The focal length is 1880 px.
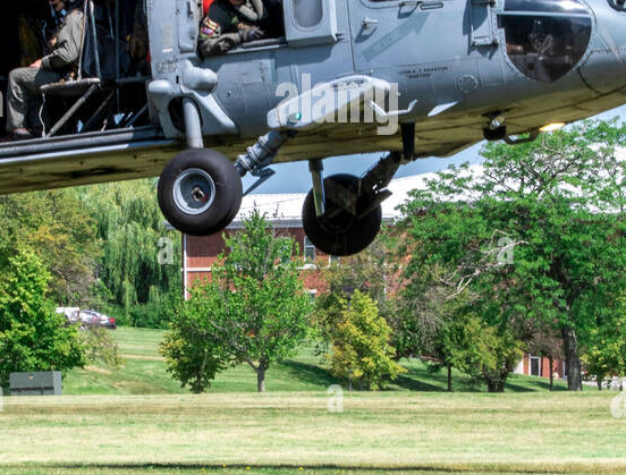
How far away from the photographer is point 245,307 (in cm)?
7416

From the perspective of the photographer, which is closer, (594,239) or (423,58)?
(423,58)

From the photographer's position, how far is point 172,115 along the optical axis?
17204 mm

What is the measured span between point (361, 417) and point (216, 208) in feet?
109

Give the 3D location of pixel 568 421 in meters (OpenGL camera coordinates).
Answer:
(6.53, -4.69, -48.16)

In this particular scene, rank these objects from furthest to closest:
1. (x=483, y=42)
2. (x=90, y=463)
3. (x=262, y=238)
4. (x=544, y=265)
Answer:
(x=544, y=265)
(x=262, y=238)
(x=90, y=463)
(x=483, y=42)

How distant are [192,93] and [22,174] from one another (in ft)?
7.09

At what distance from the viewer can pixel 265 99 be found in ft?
55.9

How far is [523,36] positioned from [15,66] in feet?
17.5

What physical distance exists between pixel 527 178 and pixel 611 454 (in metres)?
43.8

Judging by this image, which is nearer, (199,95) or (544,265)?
(199,95)

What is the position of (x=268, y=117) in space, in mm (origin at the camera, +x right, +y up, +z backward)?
(-402, 1078, -16835)

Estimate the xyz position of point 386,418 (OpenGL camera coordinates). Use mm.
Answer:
(1902, -4709, -49066)

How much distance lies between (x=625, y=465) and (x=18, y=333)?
4631 cm

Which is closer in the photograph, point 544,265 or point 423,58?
point 423,58

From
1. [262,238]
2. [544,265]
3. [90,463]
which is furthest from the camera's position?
[544,265]

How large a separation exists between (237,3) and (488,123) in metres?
2.55

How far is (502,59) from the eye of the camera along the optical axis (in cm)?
1627

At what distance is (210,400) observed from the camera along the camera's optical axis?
59.6m

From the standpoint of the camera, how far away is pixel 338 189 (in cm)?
1923

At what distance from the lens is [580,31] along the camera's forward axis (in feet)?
52.8

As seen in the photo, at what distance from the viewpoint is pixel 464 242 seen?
77.6 meters

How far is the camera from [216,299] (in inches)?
2932
